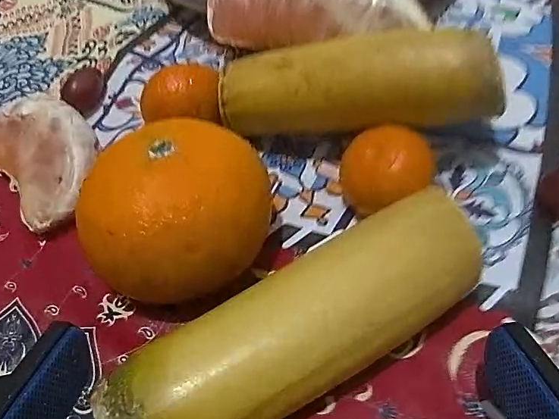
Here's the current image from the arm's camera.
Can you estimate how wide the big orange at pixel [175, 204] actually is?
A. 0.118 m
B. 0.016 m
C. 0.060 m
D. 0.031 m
C.

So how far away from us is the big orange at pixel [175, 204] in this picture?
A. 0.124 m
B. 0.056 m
A.

